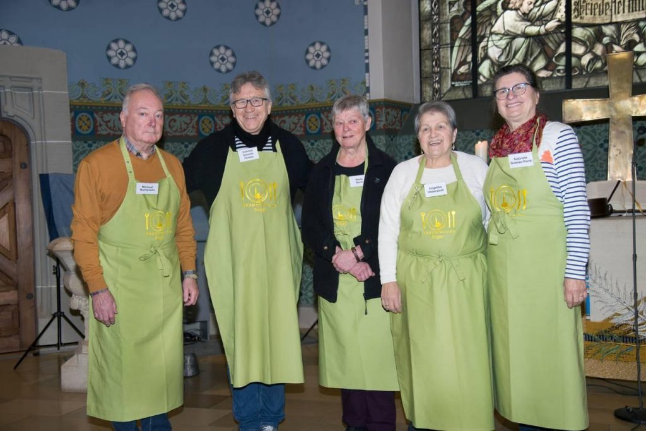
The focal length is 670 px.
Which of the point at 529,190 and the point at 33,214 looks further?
the point at 33,214

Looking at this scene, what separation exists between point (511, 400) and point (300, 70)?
4287 millimetres

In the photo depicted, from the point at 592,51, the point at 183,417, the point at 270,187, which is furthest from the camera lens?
the point at 592,51

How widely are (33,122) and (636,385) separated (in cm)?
515

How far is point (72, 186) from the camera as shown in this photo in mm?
5766

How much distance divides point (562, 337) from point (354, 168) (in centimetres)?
121

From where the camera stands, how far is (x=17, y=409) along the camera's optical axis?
416cm

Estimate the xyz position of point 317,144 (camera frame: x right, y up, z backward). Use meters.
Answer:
(-0.06, 0.67, -6.32)

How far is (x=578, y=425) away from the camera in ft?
8.89

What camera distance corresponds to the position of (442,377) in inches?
112

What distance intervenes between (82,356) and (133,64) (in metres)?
2.80

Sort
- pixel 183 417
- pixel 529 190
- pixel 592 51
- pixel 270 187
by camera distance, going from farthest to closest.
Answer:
1. pixel 592 51
2. pixel 183 417
3. pixel 270 187
4. pixel 529 190

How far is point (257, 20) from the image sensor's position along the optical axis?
6.50m

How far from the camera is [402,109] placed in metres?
6.18

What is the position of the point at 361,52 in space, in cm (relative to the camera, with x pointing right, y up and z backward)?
(35, 149, -608)

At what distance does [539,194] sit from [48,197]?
4.34 meters

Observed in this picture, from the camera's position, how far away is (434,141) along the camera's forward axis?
2891mm

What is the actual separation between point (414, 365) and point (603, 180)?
2864mm

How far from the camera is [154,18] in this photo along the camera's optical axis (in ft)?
20.3

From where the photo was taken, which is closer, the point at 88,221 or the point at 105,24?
the point at 88,221

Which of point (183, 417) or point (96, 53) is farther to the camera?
point (96, 53)

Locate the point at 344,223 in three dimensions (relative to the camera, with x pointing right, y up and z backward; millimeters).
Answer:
(101, -39, -3182)

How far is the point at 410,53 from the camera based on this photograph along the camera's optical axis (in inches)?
249
